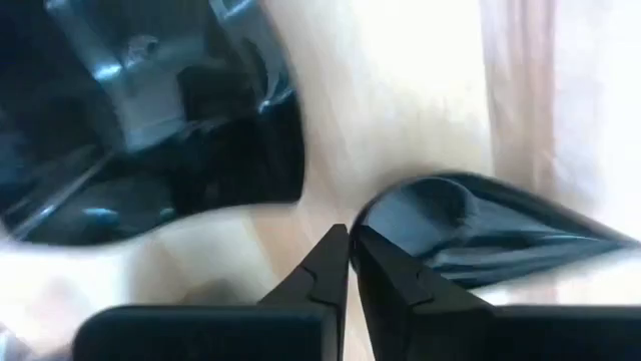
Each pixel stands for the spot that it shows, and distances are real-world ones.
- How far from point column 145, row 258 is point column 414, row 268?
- roughly 0.119 m
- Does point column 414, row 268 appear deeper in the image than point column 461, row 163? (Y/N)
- N
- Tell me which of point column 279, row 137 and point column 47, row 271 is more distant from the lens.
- point column 47, row 271
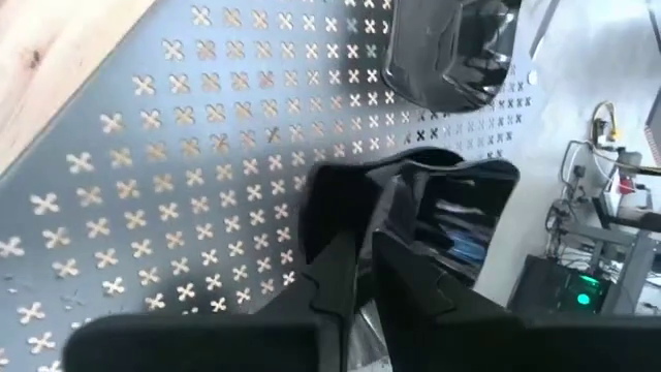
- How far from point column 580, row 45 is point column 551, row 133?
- roughly 0.654 m
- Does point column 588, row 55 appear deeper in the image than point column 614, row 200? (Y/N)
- N
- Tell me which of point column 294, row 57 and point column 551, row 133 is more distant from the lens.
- point column 551, row 133
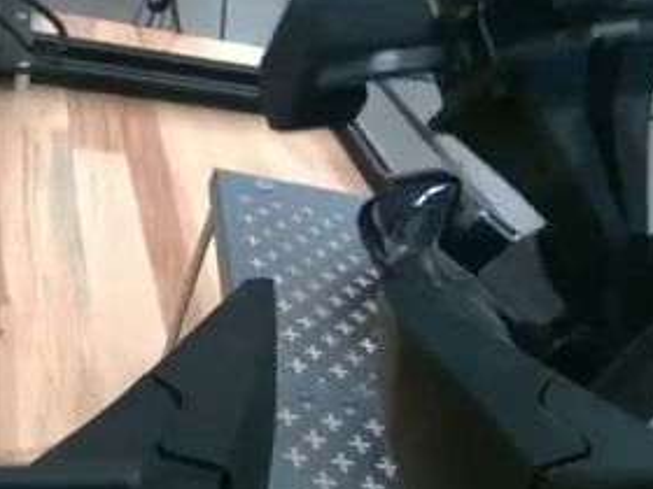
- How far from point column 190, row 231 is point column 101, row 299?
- roughly 0.107 m
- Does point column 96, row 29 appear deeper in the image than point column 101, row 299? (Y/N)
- Y
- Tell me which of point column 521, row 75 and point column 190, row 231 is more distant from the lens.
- point column 190, row 231
